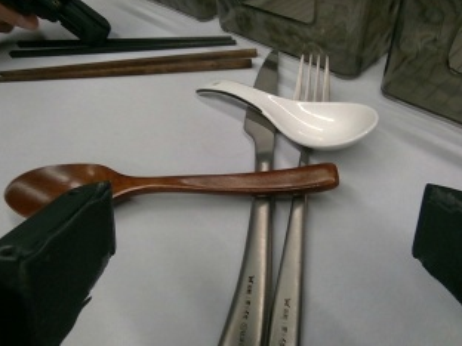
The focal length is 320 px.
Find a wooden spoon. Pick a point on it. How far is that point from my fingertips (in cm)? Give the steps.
Where the fingertips would meet: pixel (256, 187), depth ≈ 11.2 cm
Wooden spoon: pixel (162, 185), depth ≈ 16.7 cm
Ahead = object depth - fingertip depth = 16.7 - 11.2 = 5.5 cm
Right of the fingertips ≈ -4.4 cm
Down from the fingertips ≈ 0.2 cm
Straight-line distance = sqrt(ahead^2 + right^2 + down^2) = sqrt(5.5^2 + (-4.4)^2 + 0.2^2) = 7.0 cm
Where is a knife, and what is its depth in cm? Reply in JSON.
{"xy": [258, 206], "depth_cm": 16.3}
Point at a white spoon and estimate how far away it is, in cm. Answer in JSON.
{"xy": [310, 119], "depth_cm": 18.9}
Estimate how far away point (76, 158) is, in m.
0.21
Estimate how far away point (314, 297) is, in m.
0.13
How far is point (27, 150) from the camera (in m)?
0.23
